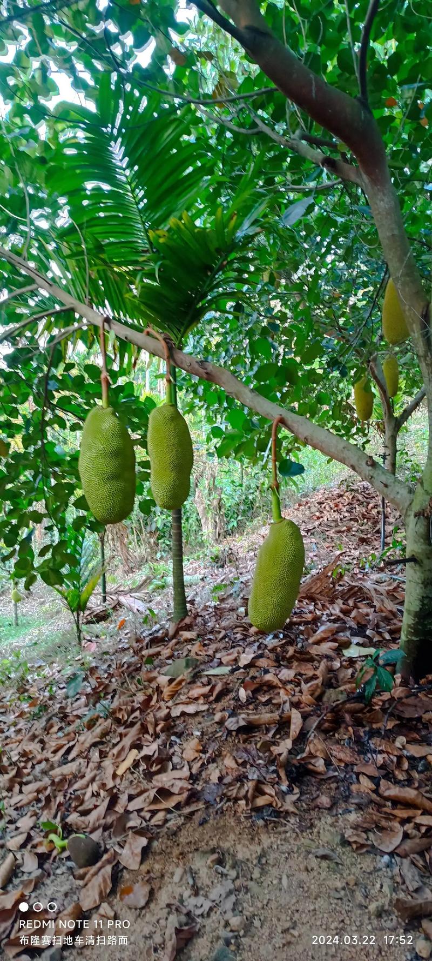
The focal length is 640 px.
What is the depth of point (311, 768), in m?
3.04
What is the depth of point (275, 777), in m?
3.06
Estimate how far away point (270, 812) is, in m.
2.91
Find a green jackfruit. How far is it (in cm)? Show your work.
Pixel: (107, 466)
Edge pixels: (101, 407), (112, 523)
Size in pixels = sqrt((112 - 101)**2 + (523 - 407)**2) = 117 px
Actual size ~ 40.3 cm
Distance from the camera = focal length * actual size / size in pixels = 640 * 40.3 / 117 = 220.4 cm
